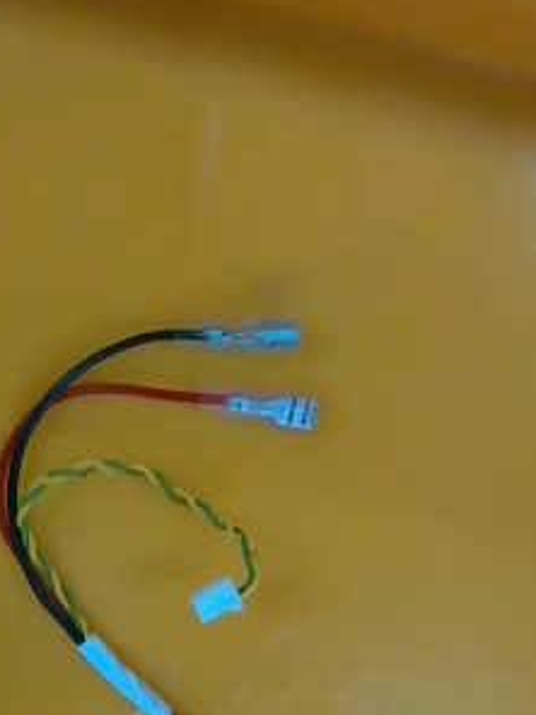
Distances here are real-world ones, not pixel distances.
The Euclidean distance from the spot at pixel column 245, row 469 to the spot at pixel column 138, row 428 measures 22 mm.
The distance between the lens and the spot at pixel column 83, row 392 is 174 mm.
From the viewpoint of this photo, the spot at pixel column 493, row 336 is 180 mm away.
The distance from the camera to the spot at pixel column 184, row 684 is 189 mm.
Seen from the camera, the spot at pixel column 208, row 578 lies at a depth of 185 mm.
